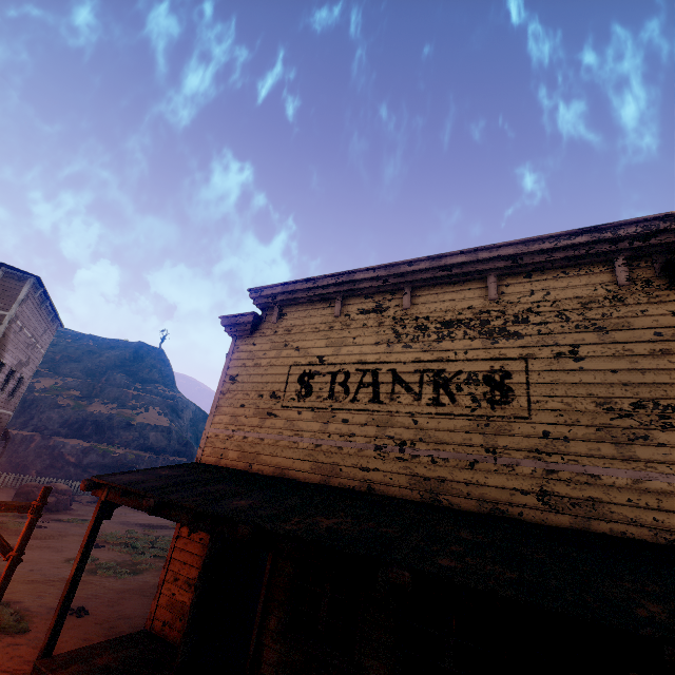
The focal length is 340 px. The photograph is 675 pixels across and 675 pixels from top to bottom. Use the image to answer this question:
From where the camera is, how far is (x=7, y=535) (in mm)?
14266

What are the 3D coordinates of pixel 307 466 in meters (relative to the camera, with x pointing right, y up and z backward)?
(-0.60, -2.59, -6.75)

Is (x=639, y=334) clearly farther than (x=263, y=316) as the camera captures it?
No

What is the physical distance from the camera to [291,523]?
4.20m

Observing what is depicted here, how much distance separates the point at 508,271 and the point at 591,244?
129 cm

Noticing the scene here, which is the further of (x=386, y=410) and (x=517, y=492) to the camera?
(x=386, y=410)

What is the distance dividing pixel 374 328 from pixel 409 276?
134 cm

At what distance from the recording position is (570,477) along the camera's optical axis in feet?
15.6

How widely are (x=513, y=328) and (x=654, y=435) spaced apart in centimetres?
236

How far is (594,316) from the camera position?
17.8ft

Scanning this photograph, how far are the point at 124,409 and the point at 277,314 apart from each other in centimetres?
4072

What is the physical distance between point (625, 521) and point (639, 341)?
2537mm

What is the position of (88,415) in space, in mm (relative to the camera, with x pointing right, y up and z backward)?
(-26652, -8283, -36062)

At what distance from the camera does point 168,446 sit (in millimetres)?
37375

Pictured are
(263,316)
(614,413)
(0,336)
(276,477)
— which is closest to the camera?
(614,413)

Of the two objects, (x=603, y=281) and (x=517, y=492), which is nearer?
(x=517, y=492)

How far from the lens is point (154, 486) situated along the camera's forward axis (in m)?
5.69

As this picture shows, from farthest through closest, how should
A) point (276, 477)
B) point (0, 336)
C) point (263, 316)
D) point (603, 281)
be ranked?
point (0, 336) → point (263, 316) → point (276, 477) → point (603, 281)

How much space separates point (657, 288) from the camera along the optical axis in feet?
17.0

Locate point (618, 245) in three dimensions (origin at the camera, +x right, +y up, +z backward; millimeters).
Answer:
(4603, 1511, -5527)

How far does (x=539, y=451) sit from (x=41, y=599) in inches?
536

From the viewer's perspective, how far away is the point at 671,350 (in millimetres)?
4797

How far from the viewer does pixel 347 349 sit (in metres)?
7.50
